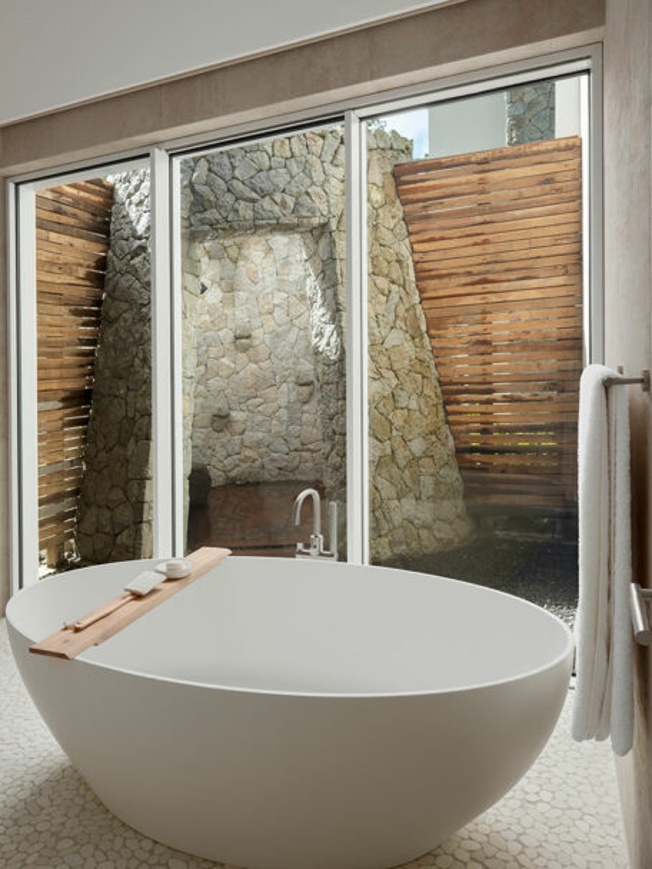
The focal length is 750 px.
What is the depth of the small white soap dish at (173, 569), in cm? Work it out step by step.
Opposite edges: (156, 572), (191, 564)
Real size ≈ 13.5 cm
Apparent size = √((191 - 156)² + (572 - 564)²) = 36 px
Depth = focal length · real size / apparent size = 750 · 13.5 / 36 = 281.2 cm
